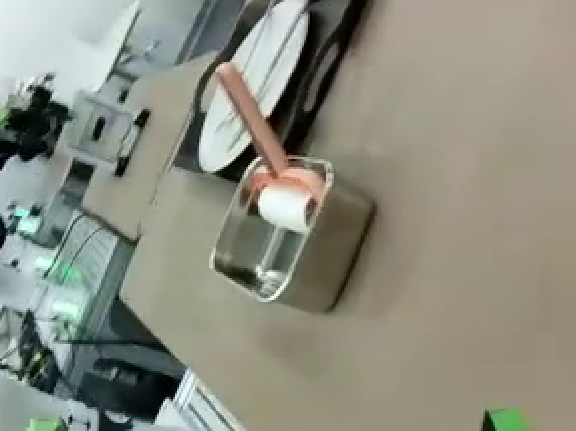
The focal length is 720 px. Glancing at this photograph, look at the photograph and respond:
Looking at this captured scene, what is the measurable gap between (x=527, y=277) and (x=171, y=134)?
5.911ft

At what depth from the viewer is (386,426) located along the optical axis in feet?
1.580

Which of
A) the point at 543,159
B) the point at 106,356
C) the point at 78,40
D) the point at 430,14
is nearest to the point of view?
the point at 543,159

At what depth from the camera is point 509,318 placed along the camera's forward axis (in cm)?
42.6

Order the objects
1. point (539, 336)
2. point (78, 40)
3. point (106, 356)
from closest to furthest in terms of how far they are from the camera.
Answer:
1. point (539, 336)
2. point (106, 356)
3. point (78, 40)

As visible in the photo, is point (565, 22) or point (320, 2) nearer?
point (565, 22)

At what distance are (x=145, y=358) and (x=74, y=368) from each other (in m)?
0.213

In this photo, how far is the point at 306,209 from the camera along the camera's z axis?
0.638 metres

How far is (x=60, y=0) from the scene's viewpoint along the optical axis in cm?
439.0

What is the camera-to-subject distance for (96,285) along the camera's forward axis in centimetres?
209.5

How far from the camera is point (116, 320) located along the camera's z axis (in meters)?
2.055

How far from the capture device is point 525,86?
49.8 centimetres

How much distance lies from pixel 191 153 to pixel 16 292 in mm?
1212

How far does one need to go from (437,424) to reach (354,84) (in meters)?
0.405

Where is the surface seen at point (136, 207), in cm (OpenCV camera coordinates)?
(-46.0, -2.6, 216.1)

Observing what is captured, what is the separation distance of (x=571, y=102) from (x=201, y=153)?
2.140 ft

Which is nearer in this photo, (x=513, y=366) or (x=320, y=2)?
(x=513, y=366)

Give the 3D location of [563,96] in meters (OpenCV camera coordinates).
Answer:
(0.185, -0.082, 0.460)

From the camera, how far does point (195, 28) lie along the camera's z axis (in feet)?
15.700

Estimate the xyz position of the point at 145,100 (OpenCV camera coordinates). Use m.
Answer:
(-0.530, -0.433, 2.649)

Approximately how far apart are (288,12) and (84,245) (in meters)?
1.765

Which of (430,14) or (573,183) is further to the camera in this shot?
(430,14)

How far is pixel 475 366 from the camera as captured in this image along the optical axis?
434 millimetres
